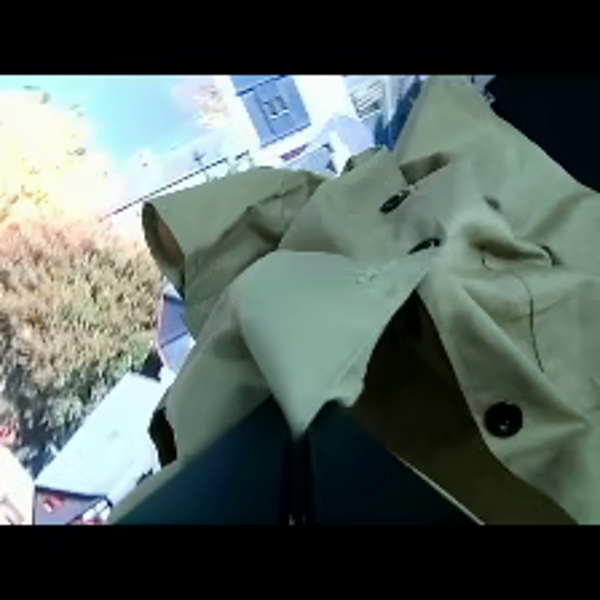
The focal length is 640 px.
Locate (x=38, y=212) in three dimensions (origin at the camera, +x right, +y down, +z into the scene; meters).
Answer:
(-0.152, -0.061, 0.406)

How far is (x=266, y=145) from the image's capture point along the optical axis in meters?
0.465

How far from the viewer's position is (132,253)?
433 mm

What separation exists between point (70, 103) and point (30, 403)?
0.194 meters

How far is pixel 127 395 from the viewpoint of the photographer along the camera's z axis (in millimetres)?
447

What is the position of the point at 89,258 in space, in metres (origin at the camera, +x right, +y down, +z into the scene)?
(-0.125, -0.034, 0.422)

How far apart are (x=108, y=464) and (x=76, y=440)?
0.030 meters

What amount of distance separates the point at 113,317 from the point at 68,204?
0.079 m

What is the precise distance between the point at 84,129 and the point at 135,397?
0.598 ft

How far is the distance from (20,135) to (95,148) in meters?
0.045

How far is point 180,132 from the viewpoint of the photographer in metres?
0.440

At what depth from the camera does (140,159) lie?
43.0 centimetres

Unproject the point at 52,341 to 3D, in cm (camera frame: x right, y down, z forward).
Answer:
(-14.8, 2.0, 41.8)

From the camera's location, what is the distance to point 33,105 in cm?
39.2

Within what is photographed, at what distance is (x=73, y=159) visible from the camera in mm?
410

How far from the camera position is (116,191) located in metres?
0.426

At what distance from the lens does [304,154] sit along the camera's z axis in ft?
1.567

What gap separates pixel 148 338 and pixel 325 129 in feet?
0.665
